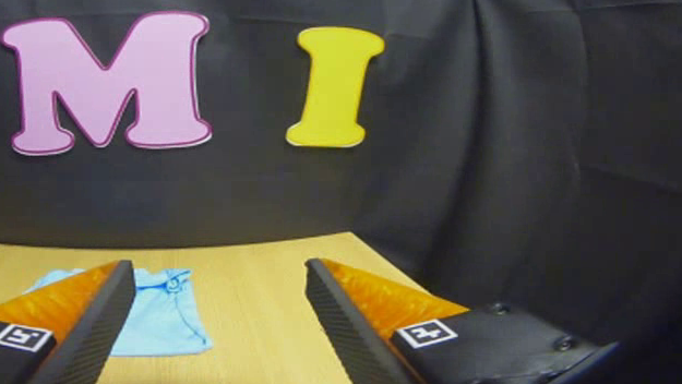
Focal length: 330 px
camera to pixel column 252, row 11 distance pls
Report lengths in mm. 471 mm or so.
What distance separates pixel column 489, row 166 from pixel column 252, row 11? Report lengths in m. About 0.706 m.
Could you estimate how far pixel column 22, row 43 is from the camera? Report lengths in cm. Depth: 28.4 cm.
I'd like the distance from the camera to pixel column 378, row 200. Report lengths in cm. The camera is 84.8 cm from pixel column 378, row 200.
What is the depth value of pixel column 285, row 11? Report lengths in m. About 0.499 m.
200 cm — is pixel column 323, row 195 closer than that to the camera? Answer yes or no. yes
